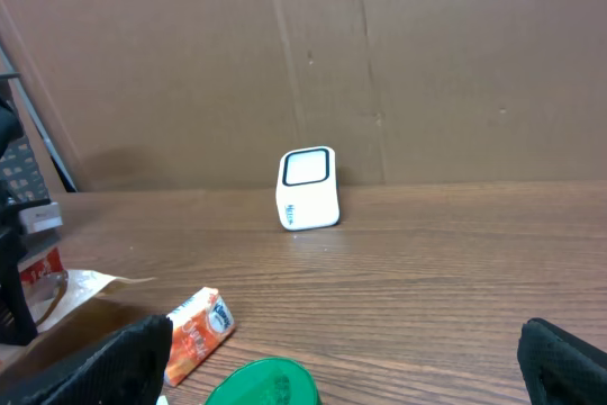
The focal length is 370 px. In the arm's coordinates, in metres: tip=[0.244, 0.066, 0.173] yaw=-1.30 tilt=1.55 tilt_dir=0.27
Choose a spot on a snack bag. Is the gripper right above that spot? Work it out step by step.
Snack bag: at (204, 322)
Going straight down, the gripper lands: below the picture
Error right in the picture ~ -0.158 m
Error up in the picture ~ 0.182 m
Picture right, in the arm's axes = (cos(yaw), sin(yaw)) = (cos(-1.30), sin(-1.30)) = (0.267, -0.964)
Picture up, in the arm's axes = (-sin(yaw), cos(yaw)) = (0.964, 0.267)
Move = error right * picture right + error up * picture up = -0.158 * (0.267, -0.964) + 0.182 * (0.964, 0.267) = (0.133, 0.201) m
New position = tip + move = (0.244, 0.066) + (0.133, 0.201) = (0.377, 0.267) m
Length of the move = sqrt(0.133**2 + 0.201**2) = 0.241 m
Lined up (within 0.02 m)? 0.241 >= 0.02, so no
